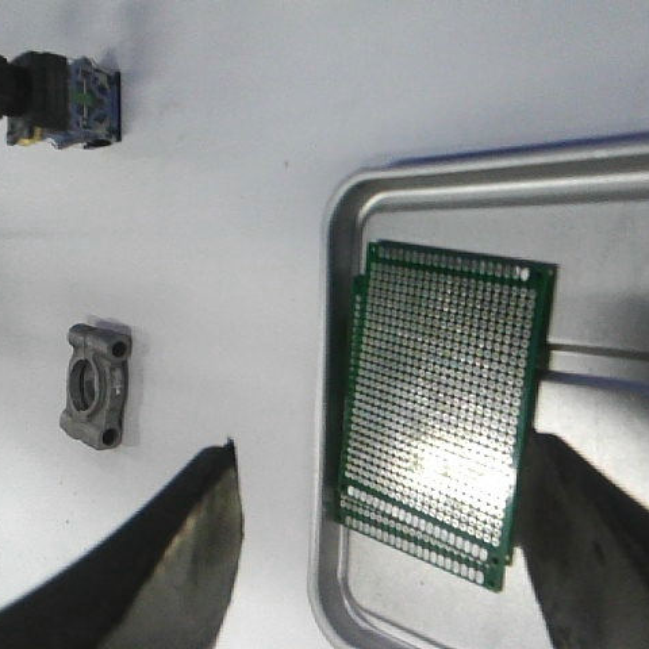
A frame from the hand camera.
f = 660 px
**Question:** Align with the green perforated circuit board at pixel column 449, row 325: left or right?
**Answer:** Right, as far as I can tell.

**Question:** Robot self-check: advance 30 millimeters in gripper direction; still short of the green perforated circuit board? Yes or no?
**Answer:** yes

